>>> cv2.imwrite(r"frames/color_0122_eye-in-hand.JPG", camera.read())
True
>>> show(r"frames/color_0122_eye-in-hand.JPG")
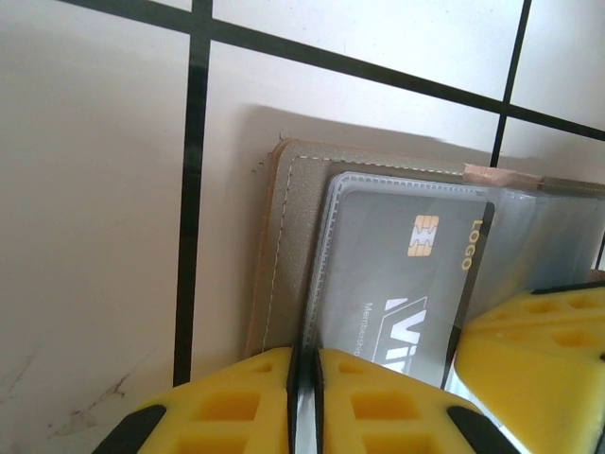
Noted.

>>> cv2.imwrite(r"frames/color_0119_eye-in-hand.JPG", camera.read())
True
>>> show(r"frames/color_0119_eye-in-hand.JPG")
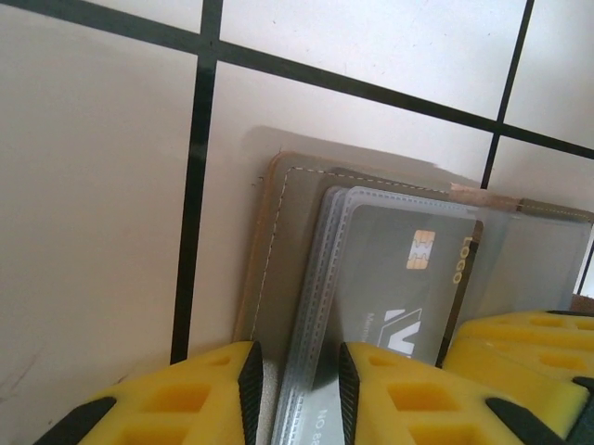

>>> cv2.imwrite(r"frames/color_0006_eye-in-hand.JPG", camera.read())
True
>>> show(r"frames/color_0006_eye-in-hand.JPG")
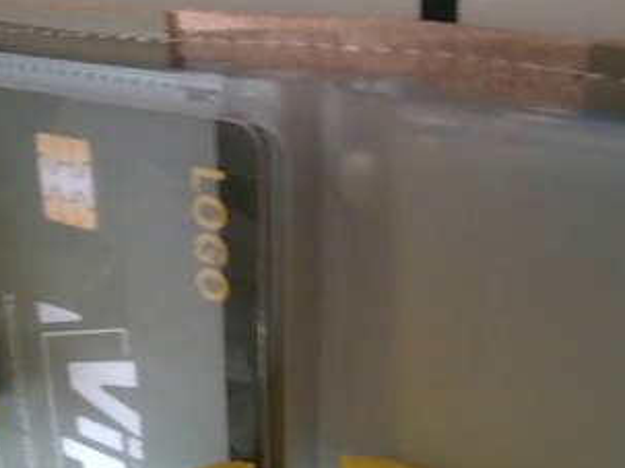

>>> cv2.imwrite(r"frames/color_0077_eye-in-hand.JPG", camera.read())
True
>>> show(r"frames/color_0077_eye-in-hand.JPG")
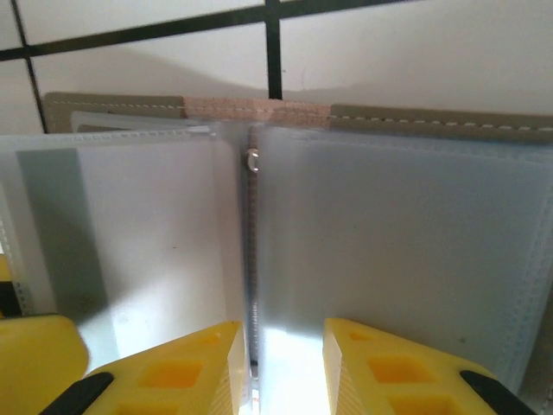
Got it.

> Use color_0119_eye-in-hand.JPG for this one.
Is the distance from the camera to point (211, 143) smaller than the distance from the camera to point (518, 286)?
yep
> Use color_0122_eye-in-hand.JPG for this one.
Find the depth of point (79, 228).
6.9 cm
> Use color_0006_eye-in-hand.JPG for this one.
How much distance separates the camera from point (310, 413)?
8.9 cm
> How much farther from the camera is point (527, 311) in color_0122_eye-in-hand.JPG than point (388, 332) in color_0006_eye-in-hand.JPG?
3.7 cm
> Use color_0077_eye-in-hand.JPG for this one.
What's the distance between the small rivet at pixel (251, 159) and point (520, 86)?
5.9 cm
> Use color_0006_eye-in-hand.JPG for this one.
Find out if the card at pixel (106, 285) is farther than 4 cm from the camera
yep
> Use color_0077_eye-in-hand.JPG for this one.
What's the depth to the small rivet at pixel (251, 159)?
8.8 cm
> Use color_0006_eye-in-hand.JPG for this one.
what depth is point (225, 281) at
8.6 cm
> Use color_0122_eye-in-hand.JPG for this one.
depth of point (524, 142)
13.0 cm
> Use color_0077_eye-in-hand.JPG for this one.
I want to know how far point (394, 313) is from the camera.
8.2 cm
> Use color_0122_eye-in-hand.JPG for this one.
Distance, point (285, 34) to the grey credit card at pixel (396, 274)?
6.3 cm
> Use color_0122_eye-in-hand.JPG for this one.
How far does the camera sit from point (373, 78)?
9.3 cm
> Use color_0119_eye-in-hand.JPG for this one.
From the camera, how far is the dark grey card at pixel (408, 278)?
10.2 cm
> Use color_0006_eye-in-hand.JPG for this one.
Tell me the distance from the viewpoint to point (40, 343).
10.7 cm
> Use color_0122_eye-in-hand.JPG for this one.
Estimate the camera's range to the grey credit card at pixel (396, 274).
9.8 cm
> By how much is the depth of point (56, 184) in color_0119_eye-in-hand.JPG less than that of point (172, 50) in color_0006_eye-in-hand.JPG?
2.0 cm
